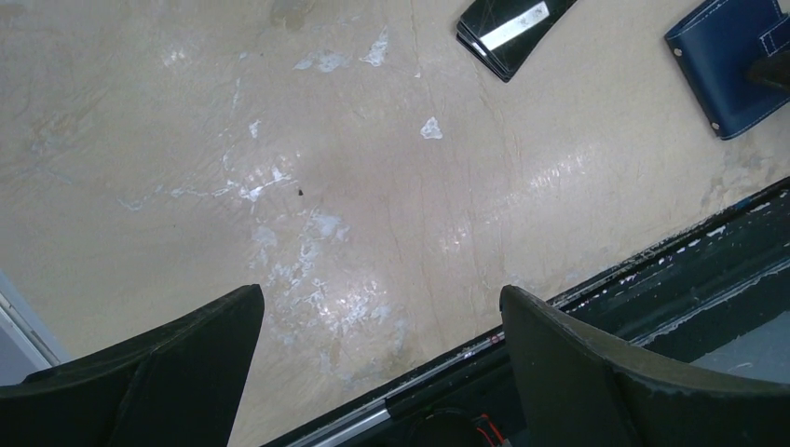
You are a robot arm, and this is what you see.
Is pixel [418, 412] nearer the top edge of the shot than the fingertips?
no
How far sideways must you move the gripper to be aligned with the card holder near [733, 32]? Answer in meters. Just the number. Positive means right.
0.268
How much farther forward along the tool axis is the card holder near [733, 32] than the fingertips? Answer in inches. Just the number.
9.3
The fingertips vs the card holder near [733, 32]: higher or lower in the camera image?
lower
